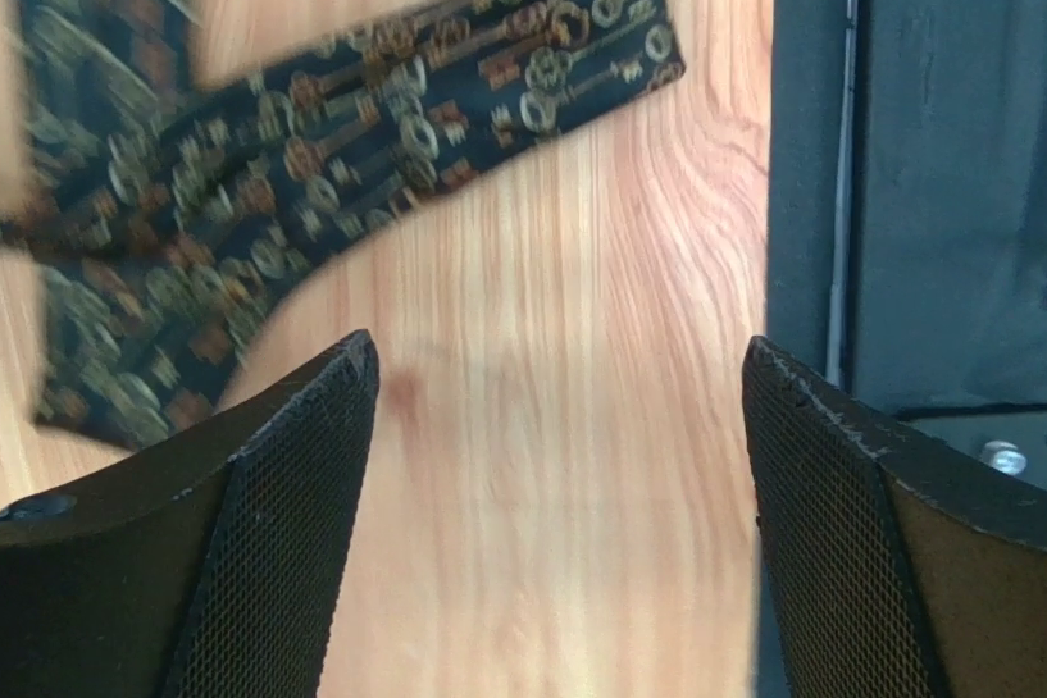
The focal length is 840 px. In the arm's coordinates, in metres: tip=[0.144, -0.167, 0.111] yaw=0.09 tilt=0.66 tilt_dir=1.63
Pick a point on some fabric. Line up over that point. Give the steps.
Fabric: pixel (213, 187)
Spot straight below the gripper: (553, 241)
Error right in the picture ≈ -0.101 m
Error up in the picture ≈ 0.016 m
Picture right, in the arm's axes = (cos(yaw), sin(yaw)) = (cos(0.09), sin(0.09)) = (0.996, 0.090)
Picture up, in the arm's axes = (-sin(yaw), cos(yaw)) = (-0.090, 0.996)
Move = error right * picture right + error up * picture up = -0.101 * (0.996, 0.090) + 0.016 * (-0.090, 0.996) = (-0.102, 0.007) m
Target = tip + move = (0.144, -0.167) + (-0.102, 0.007) = (0.042, -0.160) m
Length of the move = sqrt((-0.102)^2 + 0.007^2) = 0.102 m
Lined up to begin with (within 0.02 m)? 0.102 >= 0.02, so no
